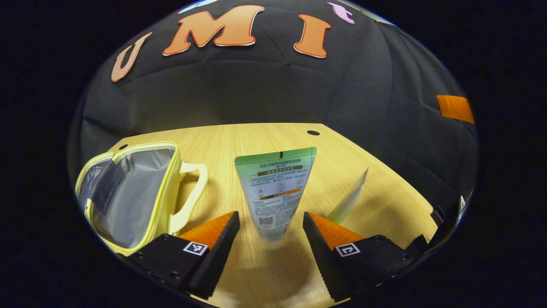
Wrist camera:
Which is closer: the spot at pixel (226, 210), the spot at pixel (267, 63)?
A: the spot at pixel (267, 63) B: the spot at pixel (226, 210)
B

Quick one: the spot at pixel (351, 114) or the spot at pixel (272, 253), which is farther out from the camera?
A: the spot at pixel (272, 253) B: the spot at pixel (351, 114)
B

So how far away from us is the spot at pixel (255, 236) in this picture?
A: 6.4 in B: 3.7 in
A

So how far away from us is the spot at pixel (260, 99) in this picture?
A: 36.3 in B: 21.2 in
B

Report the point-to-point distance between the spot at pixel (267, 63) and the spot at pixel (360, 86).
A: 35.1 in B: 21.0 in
B

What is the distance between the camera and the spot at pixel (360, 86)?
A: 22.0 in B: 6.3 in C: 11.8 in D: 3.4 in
A

